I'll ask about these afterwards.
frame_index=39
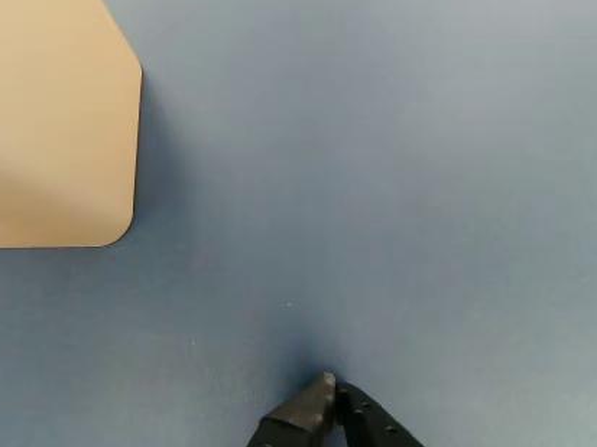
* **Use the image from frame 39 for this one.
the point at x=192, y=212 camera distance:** 169 millimetres
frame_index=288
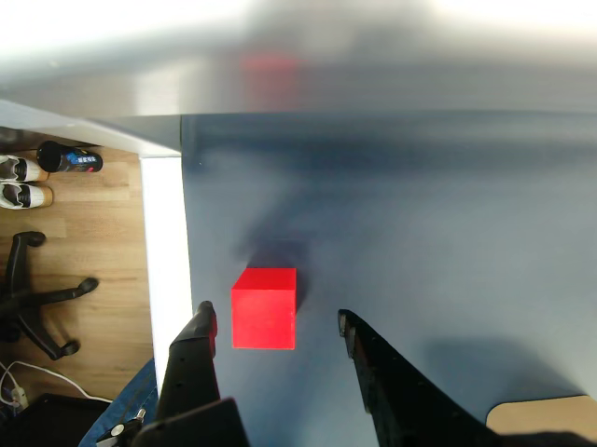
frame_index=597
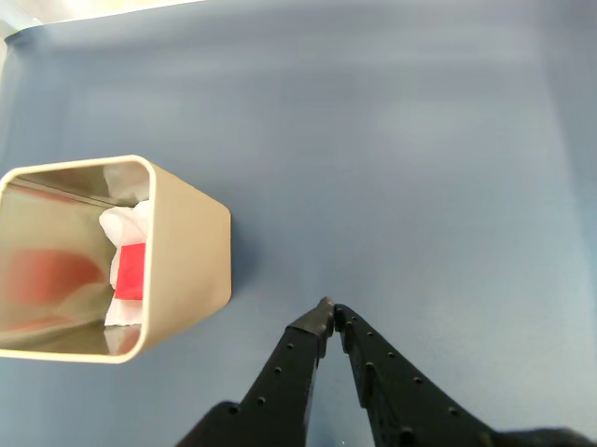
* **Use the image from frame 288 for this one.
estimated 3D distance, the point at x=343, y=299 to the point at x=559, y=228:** 160 millimetres
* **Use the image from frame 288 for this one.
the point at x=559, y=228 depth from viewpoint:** 158 millimetres
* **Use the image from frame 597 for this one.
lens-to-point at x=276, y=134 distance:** 227 millimetres
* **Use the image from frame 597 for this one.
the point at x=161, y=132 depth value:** 243 millimetres
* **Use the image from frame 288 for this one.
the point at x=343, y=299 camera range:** 172 millimetres
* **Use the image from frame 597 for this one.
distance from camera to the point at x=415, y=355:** 190 millimetres
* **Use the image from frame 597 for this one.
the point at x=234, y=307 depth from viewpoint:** 212 millimetres
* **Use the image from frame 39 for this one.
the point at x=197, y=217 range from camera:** 169 millimetres
